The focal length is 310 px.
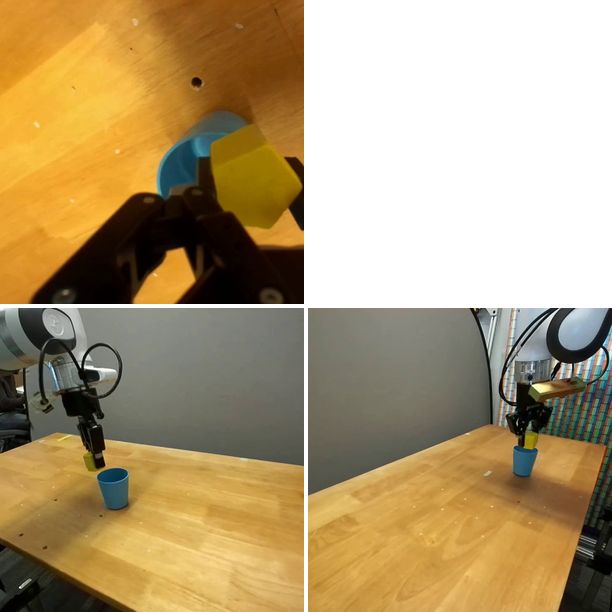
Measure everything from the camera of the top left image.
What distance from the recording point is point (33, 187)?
37.4 centimetres

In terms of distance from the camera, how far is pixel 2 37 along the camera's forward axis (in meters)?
0.308

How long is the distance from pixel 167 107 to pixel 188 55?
0.052m

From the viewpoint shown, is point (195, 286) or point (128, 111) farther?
point (128, 111)

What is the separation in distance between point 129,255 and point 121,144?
22.7 centimetres

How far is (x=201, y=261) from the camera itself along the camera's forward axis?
0.332 feet

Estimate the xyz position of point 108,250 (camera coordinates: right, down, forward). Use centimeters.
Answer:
(-1.2, 2.9, 9.3)

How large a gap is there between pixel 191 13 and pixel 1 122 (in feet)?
0.742

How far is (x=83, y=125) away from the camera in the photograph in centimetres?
32.3

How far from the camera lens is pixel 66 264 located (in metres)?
0.090

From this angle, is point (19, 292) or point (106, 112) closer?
point (106, 112)

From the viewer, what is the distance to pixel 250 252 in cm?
8.1

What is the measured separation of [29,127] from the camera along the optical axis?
341 mm

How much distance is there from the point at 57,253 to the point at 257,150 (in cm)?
34.8

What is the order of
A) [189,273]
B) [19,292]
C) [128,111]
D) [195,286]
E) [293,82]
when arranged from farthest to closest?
1. [19,292]
2. [189,273]
3. [128,111]
4. [293,82]
5. [195,286]

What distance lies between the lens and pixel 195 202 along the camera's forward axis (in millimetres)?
117

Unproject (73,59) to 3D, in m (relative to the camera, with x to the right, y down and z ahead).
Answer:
(-0.071, -0.085, 0.297)

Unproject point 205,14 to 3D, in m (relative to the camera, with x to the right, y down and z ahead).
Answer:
(0.043, -0.111, 0.247)

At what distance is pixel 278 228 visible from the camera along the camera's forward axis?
301 mm

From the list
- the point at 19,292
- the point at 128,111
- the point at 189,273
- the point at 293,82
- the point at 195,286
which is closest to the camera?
the point at 195,286

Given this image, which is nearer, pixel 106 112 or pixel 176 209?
pixel 176 209

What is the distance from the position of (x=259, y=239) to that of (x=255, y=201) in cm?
19.9
